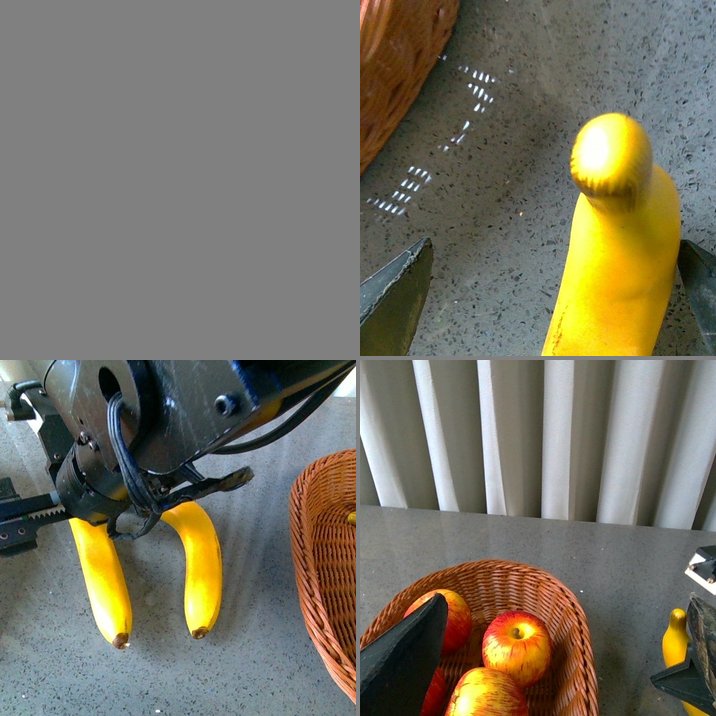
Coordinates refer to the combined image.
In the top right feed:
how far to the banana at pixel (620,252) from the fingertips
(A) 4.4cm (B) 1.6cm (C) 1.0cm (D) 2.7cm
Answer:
D
